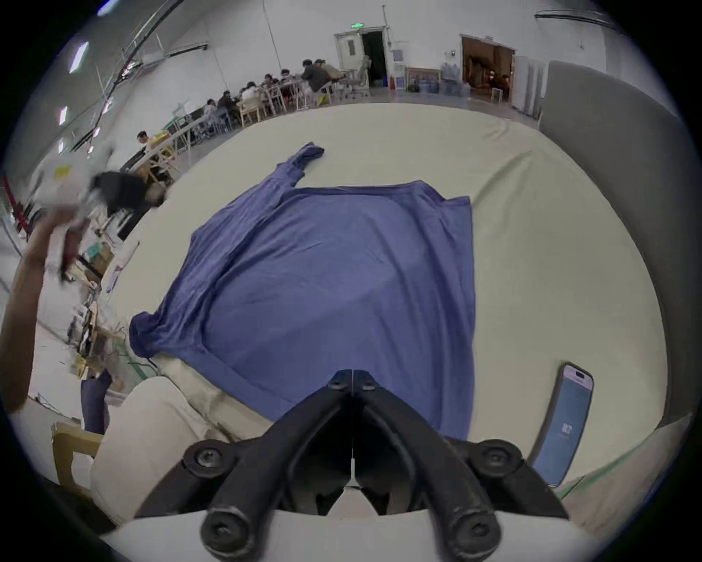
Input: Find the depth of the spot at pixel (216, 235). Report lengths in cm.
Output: Close to 38.6 cm.
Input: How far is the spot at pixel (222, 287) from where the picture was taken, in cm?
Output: Somewhere near 29.7 cm.
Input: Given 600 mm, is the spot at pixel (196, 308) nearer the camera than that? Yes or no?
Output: Yes.
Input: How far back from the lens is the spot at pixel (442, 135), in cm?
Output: Roughly 53.6 cm from the viewpoint.
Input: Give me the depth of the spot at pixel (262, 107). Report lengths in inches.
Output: It's about 147.7 in away.
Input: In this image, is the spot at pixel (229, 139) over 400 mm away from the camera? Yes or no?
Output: Yes.
